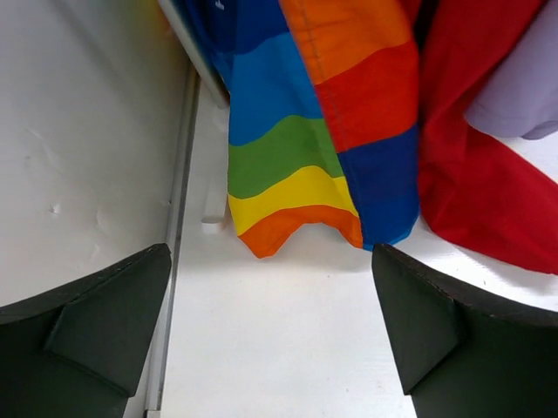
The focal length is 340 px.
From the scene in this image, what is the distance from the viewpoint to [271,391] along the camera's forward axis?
0.38 m

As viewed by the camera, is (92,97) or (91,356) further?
(92,97)

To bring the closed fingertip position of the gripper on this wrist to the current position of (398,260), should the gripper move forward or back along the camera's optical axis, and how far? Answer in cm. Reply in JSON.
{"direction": "back", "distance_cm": 3.1}

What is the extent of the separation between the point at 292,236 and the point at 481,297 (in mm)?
358

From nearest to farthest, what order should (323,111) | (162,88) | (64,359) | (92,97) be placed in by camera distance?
(64,359)
(323,111)
(92,97)
(162,88)

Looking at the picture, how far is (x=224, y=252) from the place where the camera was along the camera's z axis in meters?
0.45

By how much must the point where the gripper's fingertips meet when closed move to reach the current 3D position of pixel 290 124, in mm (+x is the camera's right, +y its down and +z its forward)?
(13, -82, 100)

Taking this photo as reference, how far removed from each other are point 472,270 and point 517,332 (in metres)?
0.38

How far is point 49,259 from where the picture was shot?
310 millimetres

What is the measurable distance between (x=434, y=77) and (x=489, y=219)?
215 millimetres

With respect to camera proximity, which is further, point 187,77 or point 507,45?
point 187,77

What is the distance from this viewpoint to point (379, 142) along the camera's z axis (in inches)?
10.08

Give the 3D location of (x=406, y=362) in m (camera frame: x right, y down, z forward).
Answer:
(0.041, 0.049, 0.111)

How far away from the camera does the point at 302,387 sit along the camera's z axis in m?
0.38

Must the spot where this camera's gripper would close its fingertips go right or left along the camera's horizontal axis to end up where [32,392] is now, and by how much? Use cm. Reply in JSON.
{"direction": "left", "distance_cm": 4.6}

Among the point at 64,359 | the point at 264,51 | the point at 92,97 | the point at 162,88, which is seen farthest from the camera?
the point at 162,88

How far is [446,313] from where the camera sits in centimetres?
8.3

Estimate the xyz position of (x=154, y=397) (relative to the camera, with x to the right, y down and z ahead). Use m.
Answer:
(-0.149, 0.216, 0.398)

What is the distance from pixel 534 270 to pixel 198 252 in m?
0.40

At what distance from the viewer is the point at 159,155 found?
20.23 inches

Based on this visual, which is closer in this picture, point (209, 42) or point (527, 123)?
point (527, 123)

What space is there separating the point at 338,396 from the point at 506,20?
36.2 centimetres

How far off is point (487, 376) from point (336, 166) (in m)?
0.22

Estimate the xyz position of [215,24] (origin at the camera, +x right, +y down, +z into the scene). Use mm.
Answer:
(-68, -197, 353)

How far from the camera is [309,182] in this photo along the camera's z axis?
32.8cm

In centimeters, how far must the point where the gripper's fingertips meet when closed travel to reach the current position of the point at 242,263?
29.6

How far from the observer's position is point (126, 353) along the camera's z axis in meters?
0.11
